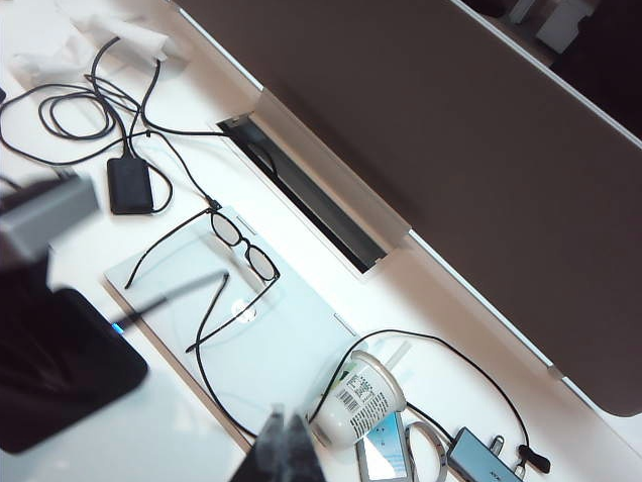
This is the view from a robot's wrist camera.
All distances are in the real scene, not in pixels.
Euclidean distance the spot at pixel [2, 69] to the spot at pixel [549, 241] = 34.2 in
3D distance between the phone at [386, 450] and the spot at pixel [413, 181] = 15.8 in
distance from camera to the phone at [386, 450] = 22.6 in
the spot at pixel [625, 414] depth (from camera) = 26.7 in
camera depth of the spot at pixel [413, 181] = 29.3 in
